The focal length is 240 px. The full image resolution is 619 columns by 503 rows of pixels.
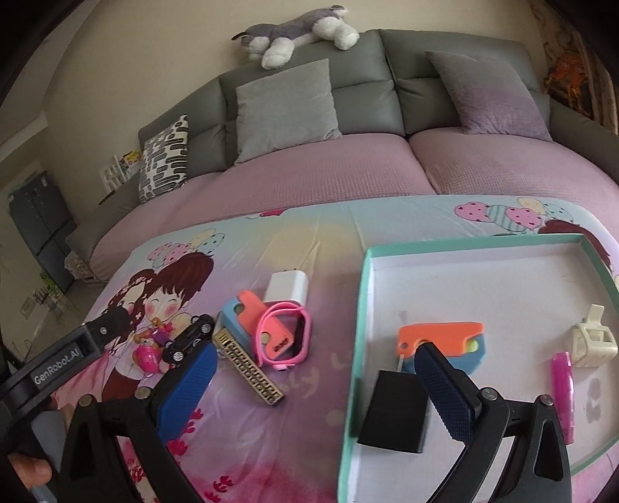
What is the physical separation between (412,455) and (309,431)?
0.264 feet

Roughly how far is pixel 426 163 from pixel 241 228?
1.554 feet

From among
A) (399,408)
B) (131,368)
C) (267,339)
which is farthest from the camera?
(131,368)

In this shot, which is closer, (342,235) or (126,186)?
(342,235)

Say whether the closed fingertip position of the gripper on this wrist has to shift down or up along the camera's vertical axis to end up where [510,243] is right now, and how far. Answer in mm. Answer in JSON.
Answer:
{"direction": "up", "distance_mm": 68}

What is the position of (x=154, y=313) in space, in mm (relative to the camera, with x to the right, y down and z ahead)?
(-248, 62, 306)

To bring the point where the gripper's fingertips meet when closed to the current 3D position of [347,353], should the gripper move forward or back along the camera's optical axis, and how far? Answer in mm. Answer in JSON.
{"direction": "forward", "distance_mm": 66}

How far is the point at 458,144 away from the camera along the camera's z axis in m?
0.482

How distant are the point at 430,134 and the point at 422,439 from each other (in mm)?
829

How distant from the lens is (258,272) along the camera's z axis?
30.2cm

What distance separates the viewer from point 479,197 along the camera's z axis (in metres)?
0.296

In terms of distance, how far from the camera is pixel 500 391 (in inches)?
4.78

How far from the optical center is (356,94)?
28.12 inches

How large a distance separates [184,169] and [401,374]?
1.204m

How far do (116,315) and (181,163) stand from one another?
1.096 meters

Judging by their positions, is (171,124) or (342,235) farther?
(171,124)

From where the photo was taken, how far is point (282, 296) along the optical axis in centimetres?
22.9

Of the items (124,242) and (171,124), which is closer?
(124,242)

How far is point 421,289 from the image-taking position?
21.2 centimetres

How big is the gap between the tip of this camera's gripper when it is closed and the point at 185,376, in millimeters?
73

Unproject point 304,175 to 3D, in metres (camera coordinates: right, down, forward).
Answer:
(-0.022, -0.230, 0.523)

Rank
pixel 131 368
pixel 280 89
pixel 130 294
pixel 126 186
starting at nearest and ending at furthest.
pixel 131 368, pixel 130 294, pixel 280 89, pixel 126 186

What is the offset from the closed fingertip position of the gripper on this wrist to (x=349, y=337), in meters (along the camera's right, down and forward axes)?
(0.031, 0.020, 0.076)

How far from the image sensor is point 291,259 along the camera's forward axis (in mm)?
303

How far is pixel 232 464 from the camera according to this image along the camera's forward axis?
141 millimetres

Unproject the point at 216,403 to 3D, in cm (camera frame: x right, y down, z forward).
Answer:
(-9.2, 12.2, 18.7)

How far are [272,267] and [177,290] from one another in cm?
16.2
